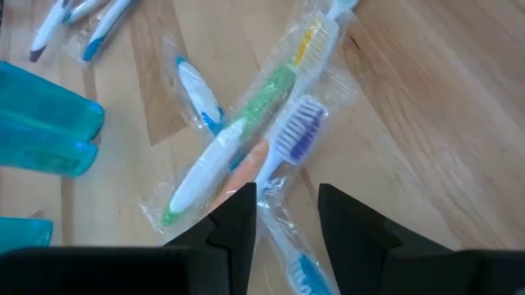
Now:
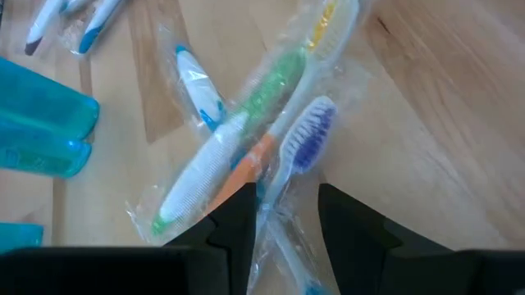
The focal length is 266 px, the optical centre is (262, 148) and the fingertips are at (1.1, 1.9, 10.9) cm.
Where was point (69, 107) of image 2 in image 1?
[76, 112]
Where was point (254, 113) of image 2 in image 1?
[252, 119]
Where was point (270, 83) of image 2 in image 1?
[265, 93]
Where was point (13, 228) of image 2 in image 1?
[24, 222]
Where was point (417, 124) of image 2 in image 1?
[381, 127]
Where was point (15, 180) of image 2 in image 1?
[19, 179]
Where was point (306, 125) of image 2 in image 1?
[300, 124]
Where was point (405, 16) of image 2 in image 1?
[373, 37]
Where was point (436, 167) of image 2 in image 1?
[396, 162]
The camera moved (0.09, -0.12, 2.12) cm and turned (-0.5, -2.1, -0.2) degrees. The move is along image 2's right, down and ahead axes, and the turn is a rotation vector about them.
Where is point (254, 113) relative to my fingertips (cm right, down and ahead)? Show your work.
Same point in image 1: (252, 119)
Lens distortion: small
With the camera's turn undone = (252, 119) rotated by (0.5, 2.1, 0.2) degrees = (262, 117)
Shift in x = 262 - 254 = 8 px, too small to triangulate
Depth by eye ≈ 13.4 cm
Right of the camera = (x - centre x) * depth / focal length = (254 - 262) * 13.4 / 266 = -0.4 cm
Down from the camera = (y - centre y) * depth / focal length = (113 - 148) * 13.4 / 266 = -1.8 cm
Offset = (right, down, depth) - fingertips = (-0.4, -1.8, 13.4) - (1.1, 1.9, 10.9) = (-1.5, -3.7, 2.5) cm
Is that point where the fingertips would close? no
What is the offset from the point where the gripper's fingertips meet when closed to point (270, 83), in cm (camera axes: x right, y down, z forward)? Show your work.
Same point in image 1: (265, 93)
Lens distortion: small
With the camera's turn undone = (265, 93) rotated by (0.5, 2.1, 0.2) degrees = (275, 91)
Shift in y = 91 - 83 = 8 px, too small to triangulate
Depth by eye ≈ 13.5 cm
Right of the camera = (x - centre x) * depth / focal length = (270 - 262) * 13.5 / 266 = 0.4 cm
Down from the camera = (y - centre y) * depth / focal length = (83 - 148) * 13.5 / 266 = -3.3 cm
Offset = (right, down, depth) - fingertips = (0.4, -3.3, 13.5) - (1.1, 1.9, 10.9) = (-0.7, -5.2, 2.6) cm
Is that point where the fingertips would close? no
